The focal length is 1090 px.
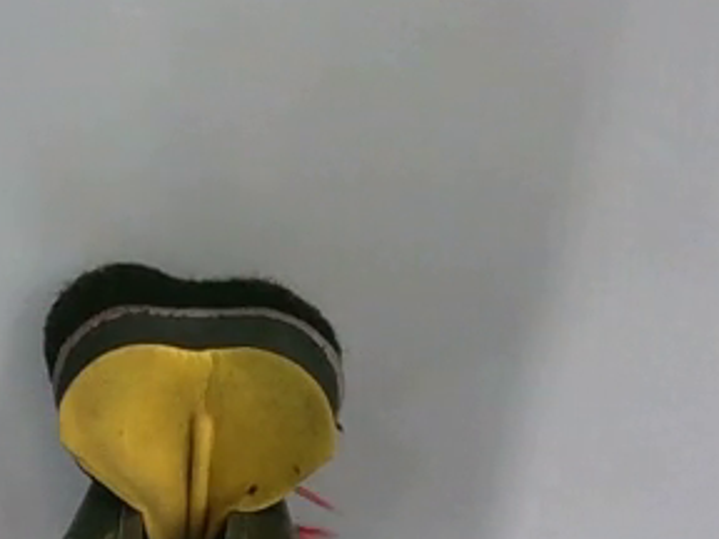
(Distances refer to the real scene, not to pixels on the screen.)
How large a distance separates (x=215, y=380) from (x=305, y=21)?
0.130 feet

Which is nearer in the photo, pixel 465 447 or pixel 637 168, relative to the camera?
pixel 637 168

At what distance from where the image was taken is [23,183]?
4.92 inches

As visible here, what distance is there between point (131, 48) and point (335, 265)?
34 millimetres

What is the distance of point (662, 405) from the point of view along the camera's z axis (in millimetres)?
133

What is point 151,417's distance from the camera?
0.387ft

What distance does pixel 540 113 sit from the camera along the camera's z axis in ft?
0.375

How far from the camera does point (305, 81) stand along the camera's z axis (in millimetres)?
114

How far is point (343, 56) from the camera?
0.113 meters

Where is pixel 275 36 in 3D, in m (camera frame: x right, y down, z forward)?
(-0.009, -0.023, 0.112)

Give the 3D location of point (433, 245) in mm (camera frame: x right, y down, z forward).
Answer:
(8, -2, 125)

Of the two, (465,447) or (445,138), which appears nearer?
(445,138)

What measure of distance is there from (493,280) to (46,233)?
0.053 metres

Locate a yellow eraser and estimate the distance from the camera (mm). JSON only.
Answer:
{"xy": [198, 425], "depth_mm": 119}

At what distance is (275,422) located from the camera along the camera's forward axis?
121 mm

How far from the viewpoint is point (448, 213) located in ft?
0.400
